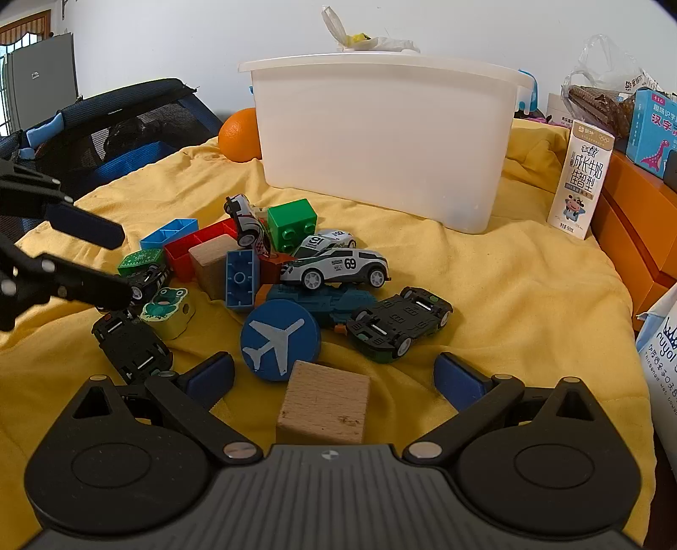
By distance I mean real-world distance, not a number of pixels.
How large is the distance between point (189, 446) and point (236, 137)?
41.0 cm

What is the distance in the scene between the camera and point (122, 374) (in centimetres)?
12.5

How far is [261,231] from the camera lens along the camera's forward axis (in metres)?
0.17

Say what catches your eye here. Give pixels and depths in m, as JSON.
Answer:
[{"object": "white bin", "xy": [381, 140], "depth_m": 0.236}, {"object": "wooden cube", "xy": [324, 402], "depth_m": 0.102}]

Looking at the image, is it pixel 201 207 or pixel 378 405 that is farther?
pixel 201 207

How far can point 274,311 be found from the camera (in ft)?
0.48

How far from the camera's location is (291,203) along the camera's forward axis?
0.722ft

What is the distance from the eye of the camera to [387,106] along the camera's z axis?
0.703ft

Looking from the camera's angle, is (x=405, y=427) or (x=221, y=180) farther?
(x=221, y=180)

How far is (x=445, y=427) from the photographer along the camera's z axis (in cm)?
6.3

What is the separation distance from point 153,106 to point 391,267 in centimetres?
71.0

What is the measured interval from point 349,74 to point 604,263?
25.9cm

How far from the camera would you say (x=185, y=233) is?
219mm

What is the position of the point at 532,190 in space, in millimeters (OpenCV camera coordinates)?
(244, -112, 320)

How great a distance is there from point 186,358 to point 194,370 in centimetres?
5.2

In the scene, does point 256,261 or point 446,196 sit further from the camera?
point 446,196

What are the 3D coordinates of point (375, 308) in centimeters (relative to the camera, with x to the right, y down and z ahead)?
(2.1, 1.3, 15.5)

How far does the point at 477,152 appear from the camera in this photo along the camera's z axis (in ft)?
0.67
